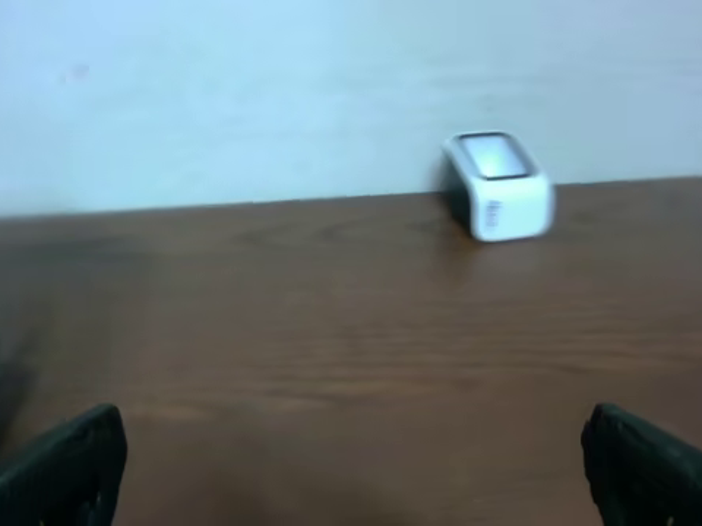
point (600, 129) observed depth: 24.9 inches
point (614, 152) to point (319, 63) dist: 16.7 inches
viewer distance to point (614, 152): 25.7 inches
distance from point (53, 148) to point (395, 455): 20.5 inches
